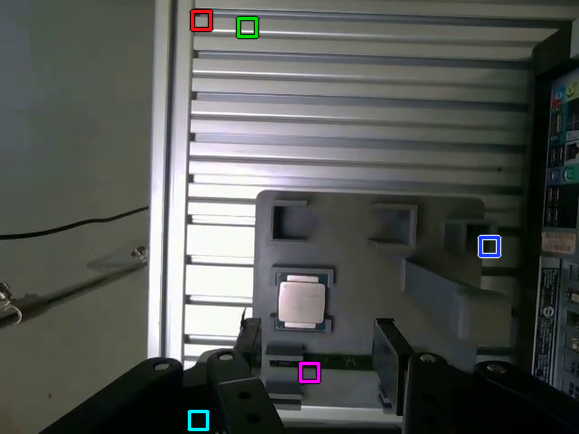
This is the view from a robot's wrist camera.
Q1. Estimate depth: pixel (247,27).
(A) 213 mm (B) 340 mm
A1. B

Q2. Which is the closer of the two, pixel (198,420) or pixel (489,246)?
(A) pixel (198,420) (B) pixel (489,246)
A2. A

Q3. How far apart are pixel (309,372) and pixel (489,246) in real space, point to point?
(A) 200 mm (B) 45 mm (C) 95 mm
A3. A

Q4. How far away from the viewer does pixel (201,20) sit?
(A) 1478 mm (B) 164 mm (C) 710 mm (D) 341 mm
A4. D

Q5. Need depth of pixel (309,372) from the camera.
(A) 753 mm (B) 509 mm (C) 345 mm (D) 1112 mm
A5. C

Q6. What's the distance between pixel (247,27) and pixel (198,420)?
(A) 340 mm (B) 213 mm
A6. A

